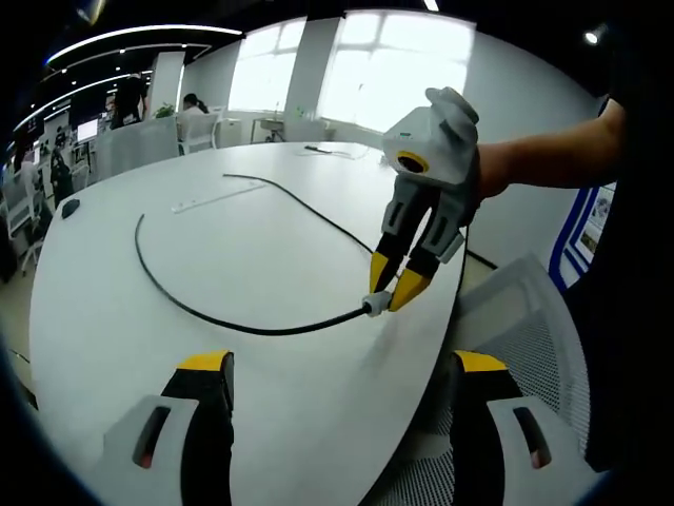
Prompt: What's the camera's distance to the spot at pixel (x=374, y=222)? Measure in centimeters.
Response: About 55.9 centimeters from the camera.

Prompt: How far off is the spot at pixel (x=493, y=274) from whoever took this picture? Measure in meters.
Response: 0.328 meters.

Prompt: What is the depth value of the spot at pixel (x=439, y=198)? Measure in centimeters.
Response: 19.3 centimeters.

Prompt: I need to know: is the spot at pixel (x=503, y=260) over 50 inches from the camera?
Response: yes

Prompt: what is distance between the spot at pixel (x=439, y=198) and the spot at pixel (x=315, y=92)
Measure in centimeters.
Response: Best guess: 335.3 centimeters.

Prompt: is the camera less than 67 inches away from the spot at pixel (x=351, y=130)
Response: no

